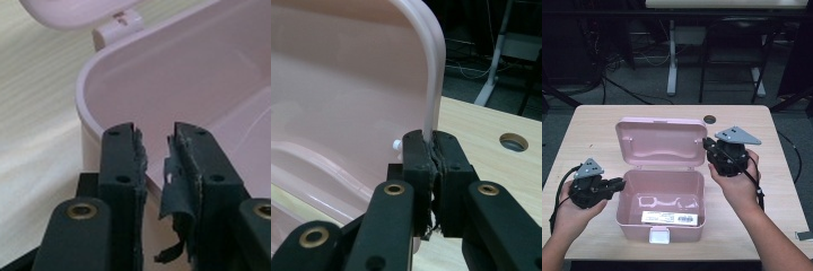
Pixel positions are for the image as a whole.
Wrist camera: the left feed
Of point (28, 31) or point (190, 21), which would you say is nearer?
point (190, 21)

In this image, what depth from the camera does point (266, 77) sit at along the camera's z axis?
0.955 ft

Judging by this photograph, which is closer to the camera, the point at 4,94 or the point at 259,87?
the point at 4,94

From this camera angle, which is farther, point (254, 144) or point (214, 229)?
point (254, 144)

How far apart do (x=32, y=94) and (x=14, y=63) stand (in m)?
0.037

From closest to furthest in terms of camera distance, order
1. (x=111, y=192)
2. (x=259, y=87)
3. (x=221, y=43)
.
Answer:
(x=111, y=192), (x=221, y=43), (x=259, y=87)

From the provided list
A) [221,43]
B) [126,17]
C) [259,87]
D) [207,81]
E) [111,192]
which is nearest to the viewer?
[111,192]

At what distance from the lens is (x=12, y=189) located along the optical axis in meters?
0.237

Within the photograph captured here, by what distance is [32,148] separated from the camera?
255 millimetres

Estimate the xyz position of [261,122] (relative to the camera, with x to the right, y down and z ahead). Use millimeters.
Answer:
(98, -10, 288)

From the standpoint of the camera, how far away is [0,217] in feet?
0.737

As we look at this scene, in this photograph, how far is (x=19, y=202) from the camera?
23.2 cm

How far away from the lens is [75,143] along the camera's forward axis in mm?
262

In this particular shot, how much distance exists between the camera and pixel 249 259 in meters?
0.068

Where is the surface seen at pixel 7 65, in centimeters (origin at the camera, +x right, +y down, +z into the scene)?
(-10.4, -5.7, 29.6)

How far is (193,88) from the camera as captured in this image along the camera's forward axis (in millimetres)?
218

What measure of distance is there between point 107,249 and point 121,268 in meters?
0.020

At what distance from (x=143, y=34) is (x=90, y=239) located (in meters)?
0.094

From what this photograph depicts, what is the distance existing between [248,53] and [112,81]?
0.122 m

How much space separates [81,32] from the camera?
0.328m

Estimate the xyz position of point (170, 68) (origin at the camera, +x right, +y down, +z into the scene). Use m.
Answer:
(0.017, -0.033, 0.181)

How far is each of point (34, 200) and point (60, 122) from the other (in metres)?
0.064

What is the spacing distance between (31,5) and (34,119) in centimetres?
14.6
